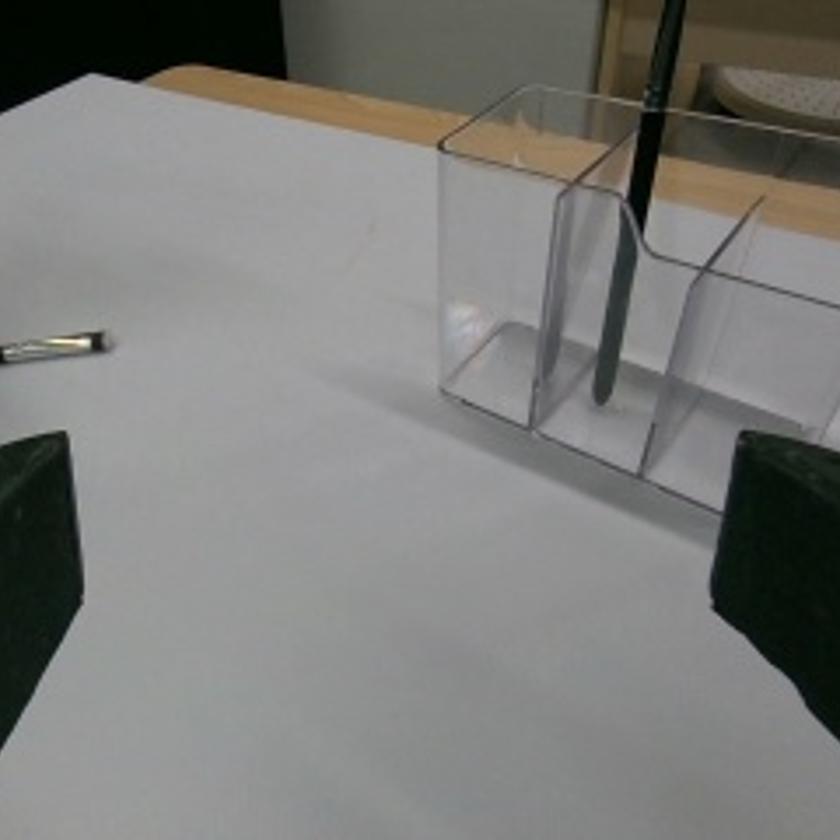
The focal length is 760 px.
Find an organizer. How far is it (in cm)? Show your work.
Pixel: (768, 253)
Edge pixels: (641, 478), (704, 116)
Apparent size = √((704 − 641)² + (478 − 116)²) = 367 px
Actual size ≈ 11.6 cm
Distance = focal length × actual size / apparent size = 760 × 11.6 / 367 = 24.0 cm
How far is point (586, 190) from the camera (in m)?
0.207
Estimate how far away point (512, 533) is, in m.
0.248
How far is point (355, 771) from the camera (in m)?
0.197
